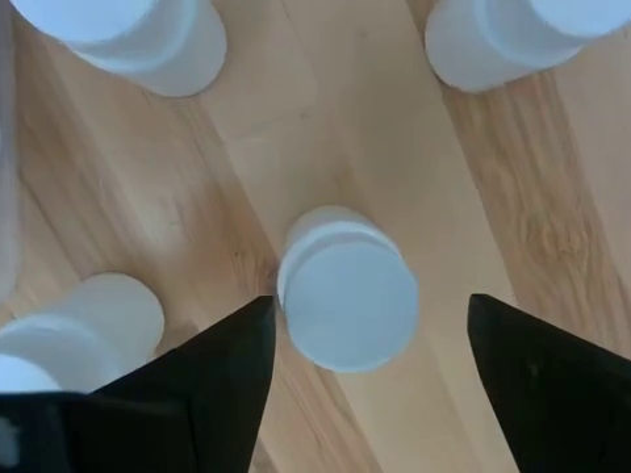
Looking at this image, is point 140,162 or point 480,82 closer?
point 480,82

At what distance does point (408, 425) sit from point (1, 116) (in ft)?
0.69

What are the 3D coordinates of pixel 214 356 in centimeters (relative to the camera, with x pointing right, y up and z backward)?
(-1.7, -2.0, -7.2)

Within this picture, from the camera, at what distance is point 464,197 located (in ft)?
0.58

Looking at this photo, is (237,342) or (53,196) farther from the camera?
(53,196)

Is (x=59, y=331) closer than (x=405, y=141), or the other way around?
(x=59, y=331)

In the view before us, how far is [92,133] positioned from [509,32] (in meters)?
0.15

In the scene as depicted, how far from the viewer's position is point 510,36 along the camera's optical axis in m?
0.11

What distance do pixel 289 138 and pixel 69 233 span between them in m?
0.10

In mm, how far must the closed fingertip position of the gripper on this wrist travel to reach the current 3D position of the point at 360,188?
77

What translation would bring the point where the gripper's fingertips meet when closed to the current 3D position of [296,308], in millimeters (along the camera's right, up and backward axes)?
(-21, 2, 0)

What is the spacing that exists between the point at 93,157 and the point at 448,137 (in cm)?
14.1

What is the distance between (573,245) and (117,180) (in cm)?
19.3

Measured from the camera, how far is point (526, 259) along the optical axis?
0.593 feet

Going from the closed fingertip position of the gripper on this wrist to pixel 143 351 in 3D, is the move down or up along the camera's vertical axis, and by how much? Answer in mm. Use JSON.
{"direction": "down", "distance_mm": 21}

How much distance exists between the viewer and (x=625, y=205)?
17.7cm

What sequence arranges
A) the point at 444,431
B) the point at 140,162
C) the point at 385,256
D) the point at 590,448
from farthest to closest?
1. the point at 444,431
2. the point at 140,162
3. the point at 385,256
4. the point at 590,448

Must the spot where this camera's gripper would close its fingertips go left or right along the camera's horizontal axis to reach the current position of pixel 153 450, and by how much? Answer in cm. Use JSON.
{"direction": "left", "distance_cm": 3.5}

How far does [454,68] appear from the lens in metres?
0.15

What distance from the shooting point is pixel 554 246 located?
7.08 inches

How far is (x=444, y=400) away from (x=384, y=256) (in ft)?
0.39

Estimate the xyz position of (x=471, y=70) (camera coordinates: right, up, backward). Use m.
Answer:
(0.053, 0.057, -0.142)

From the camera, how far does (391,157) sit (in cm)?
17.2

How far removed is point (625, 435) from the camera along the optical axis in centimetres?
5.4

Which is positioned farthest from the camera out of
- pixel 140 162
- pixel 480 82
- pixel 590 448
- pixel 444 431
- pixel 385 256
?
pixel 444 431

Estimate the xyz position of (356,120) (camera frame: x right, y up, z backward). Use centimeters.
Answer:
(1.7, 4.6, -16.9)

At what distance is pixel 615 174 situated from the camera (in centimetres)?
17.5
